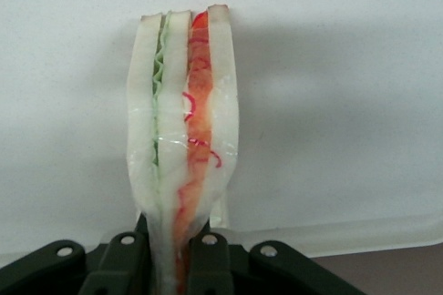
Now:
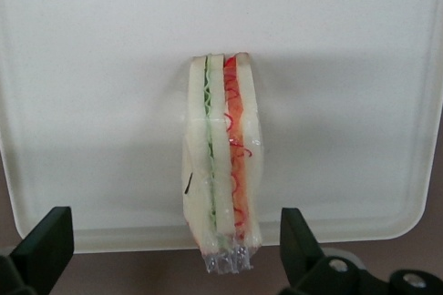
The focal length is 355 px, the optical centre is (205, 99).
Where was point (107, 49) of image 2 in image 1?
[13, 2]
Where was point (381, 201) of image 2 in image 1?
[419, 195]
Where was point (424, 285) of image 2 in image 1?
on the gripper
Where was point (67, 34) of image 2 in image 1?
out of view
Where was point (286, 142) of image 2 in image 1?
[284, 122]
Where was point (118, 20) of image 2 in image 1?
out of view
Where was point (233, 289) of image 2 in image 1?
out of view
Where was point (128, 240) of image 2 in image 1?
hidden
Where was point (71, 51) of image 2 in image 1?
out of view
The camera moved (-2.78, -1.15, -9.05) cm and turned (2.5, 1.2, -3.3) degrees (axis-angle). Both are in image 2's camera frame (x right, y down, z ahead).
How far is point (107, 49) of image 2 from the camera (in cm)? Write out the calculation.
Match in image 1: (13, 2)
Lens distortion: small
With the camera's turn undone = (13, 2) rotated by (-2.5, -1.2, 3.3) degrees = (11, 6)
Shift in x = 11 − 107 = -96 px
Pixels from centre = 11 − 205 = -194 px
Depth = (focal length × move right − pixels from centre × move ahead) ÷ shift = (355 × (-2.78) − (-194) × (-9.05)) ÷ (-96) = (-986.9 − 1755.7) ÷ (-96) = -2742.6 ÷ (-96) = 28.6 cm
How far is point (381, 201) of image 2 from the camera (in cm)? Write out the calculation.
Match in image 1: (419, 195)
Lens distortion: small
With the camera's turn undone = (419, 195) rotated by (-2.5, -1.2, 3.3) degrees = (405, 223)
Shift in x = 405 − 381 = 24 px
Pixels from centre = 405 − 205 = 200 px
Depth = (focal length × move right − pixels from centre × move ahead) ÷ shift = (355 × (-2.78) − 200 × (-9.05)) ÷ 24 = (-986.9 − (-1810)) ÷ 24 = 823.1 ÷ 24 = 34.3 cm
